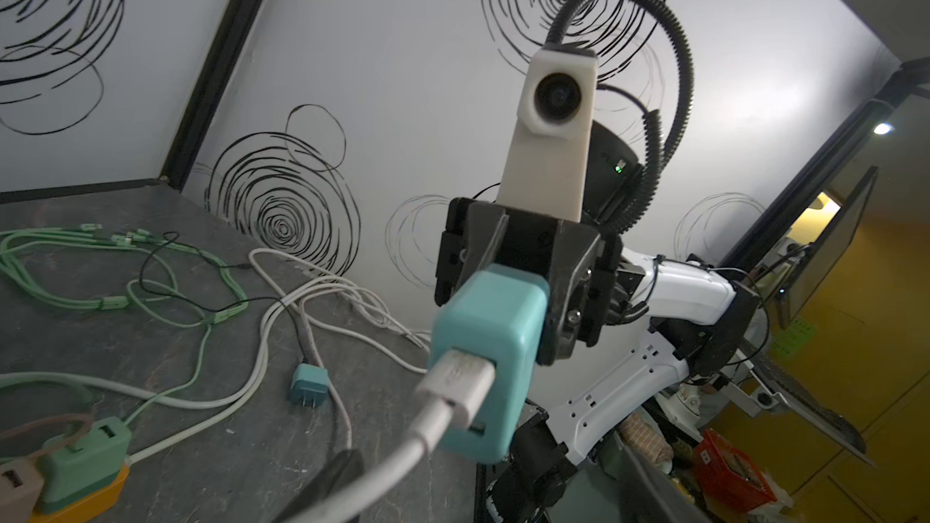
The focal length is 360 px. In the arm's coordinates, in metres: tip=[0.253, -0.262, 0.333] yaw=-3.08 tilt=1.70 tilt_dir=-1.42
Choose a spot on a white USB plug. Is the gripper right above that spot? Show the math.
White USB plug: pixel (456, 382)
Going straight down, the gripper lands at: (488, 466)
Gap right in the picture ≈ -0.021 m
Gap up in the picture ≈ -0.006 m, after correcting for the viewing angle (in raw pixels, the point is above the landing spot)
Picture right, in the arm's axes = (cos(yaw), sin(yaw)) = (cos(-3.08), sin(-3.08)) = (-0.998, -0.062)
Picture up, in the arm's axes = (-sin(yaw), cos(yaw)) = (0.062, -0.998)
Move = gap right · picture right + gap up · picture up = -0.021 · (-0.998, -0.062) + (-0.006) · (0.062, -0.998) = (0.021, 0.007) m
New position = tip + move = (0.253, -0.262) + (0.021, 0.007) = (0.274, -0.255) m
Length of the move = √(0.021² + 0.007²) = 0.022 m
Lined up (within 0.02 m)? 0.022 ≥ 0.02, so no
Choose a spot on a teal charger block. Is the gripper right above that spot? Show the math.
Teal charger block: pixel (489, 351)
Going straight down, the gripper lands at: (488, 466)
Gap right in the picture ≈ -0.017 m
Gap up in the picture ≈ 0.004 m
Picture right, in the arm's axes = (cos(yaw), sin(yaw)) = (cos(-3.08), sin(-3.08)) = (-0.998, -0.062)
Picture up, in the arm's axes = (-sin(yaw), cos(yaw)) = (0.062, -0.998)
Move = gap right · picture right + gap up · picture up = -0.017 · (-0.998, -0.062) + 0.004 · (0.062, -0.998) = (0.017, -0.003) m
New position = tip + move = (0.253, -0.262) + (0.017, -0.003) = (0.270, -0.265) m
Length of the move = √(0.017² + (-0.003)²) = 0.017 m
Lined up (within 0.02 m)? 0.017 < 0.02, so yes
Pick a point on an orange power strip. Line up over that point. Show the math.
Orange power strip: pixel (71, 517)
Going straight down, the gripper lands at: (488, 466)
Gap right in the picture ≈ -0.157 m
Gap up in the picture ≈ 0.125 m, after correcting for the viewing angle (in raw pixels, the point is below the landing spot)
Picture right, in the arm's axes = (cos(yaw), sin(yaw)) = (cos(-3.08), sin(-3.08)) = (-0.998, -0.062)
Picture up, in the arm's axes = (-sin(yaw), cos(yaw)) = (0.062, -0.998)
Move = gap right · picture right + gap up · picture up = -0.157 · (-0.998, -0.062) + 0.125 · (0.062, -0.998) = (0.164, -0.115) m
New position = tip + move = (0.253, -0.262) + (0.164, -0.115) = (0.417, -0.377) m
Length of the move = √(0.164² + (-0.115)²) = 0.200 m
Lined up to begin with (within 0.02 m)? 0.200 ≥ 0.02, so no
